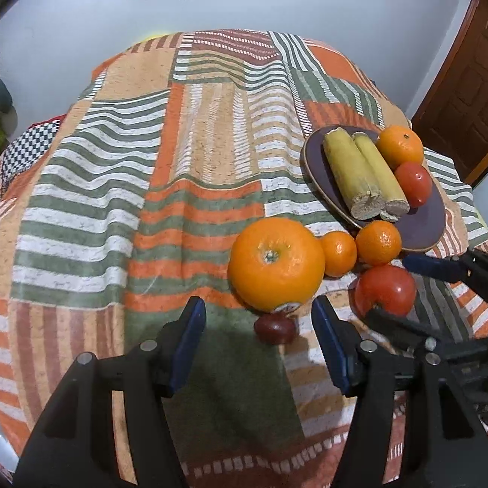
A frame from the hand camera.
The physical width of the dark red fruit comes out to 2.8 centimeters.
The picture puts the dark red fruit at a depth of 14.0 centimeters.
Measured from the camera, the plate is 21.5 centimeters away.
